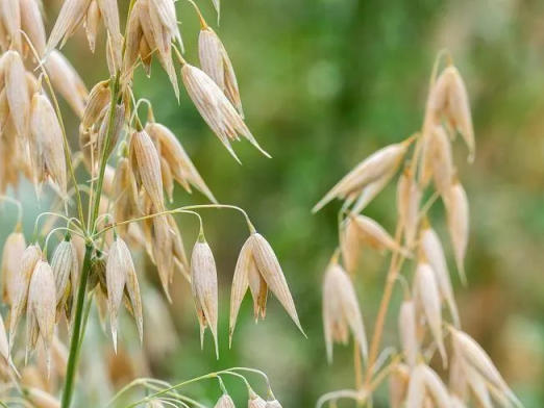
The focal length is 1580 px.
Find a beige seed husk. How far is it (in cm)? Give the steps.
Pixel: (122, 286)
Edges: (115, 350), (118, 236)
Size in the image = sqrt((118 - 115)^2 + (350 - 236)^2) = 114 px
Physical size: about 2.2 cm
Distance = focal length * physical size / size in the image = 1580 * 2.2 / 114 = 30.5 cm
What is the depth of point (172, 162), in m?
0.351
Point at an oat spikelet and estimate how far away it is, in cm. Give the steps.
Pixel: (204, 288)
Edges: (199, 238), (216, 355)
Size in the image = sqrt((216 - 199)^2 + (355 - 238)^2) = 118 px
Physical size: about 2.4 cm
Distance = focal length * physical size / size in the image = 1580 * 2.4 / 118 = 32.1 cm
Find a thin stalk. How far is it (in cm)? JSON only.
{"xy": [71, 372], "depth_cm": 31.9}
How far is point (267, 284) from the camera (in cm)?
33.6
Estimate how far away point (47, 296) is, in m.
0.310
